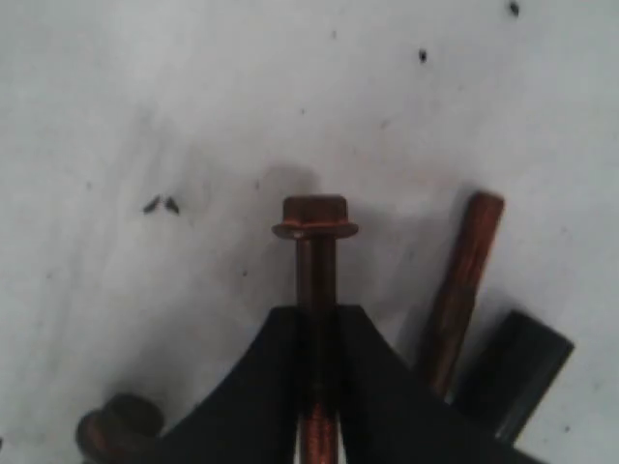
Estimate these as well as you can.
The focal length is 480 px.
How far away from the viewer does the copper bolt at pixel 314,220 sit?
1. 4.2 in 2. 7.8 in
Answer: 1
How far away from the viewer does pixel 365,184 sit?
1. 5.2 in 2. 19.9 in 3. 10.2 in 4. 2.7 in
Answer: 1
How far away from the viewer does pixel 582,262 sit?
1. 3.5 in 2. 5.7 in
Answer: 2
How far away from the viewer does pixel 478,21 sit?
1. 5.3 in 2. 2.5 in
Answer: 1
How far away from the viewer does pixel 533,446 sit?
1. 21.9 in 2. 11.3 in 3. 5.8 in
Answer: 3
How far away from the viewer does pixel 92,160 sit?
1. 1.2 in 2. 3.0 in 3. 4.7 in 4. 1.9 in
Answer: 3
